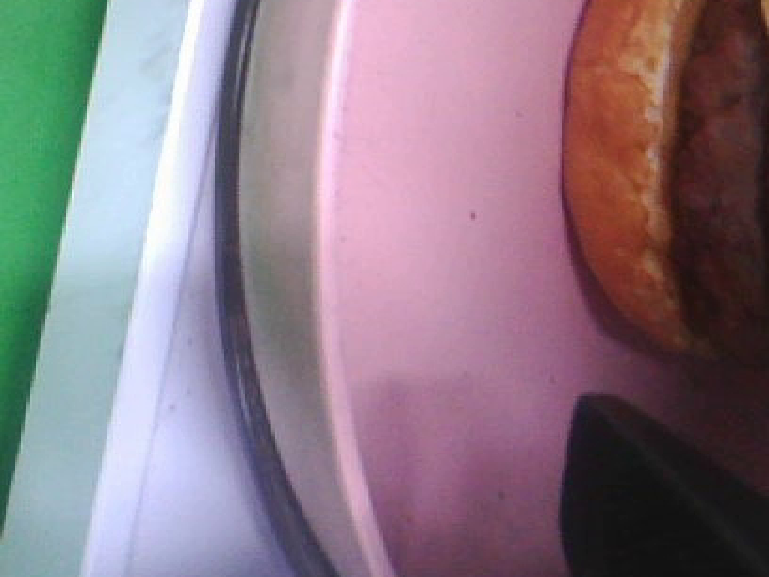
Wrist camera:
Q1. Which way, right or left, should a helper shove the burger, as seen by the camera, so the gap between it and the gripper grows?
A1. Right

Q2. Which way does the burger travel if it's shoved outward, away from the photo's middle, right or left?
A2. Right

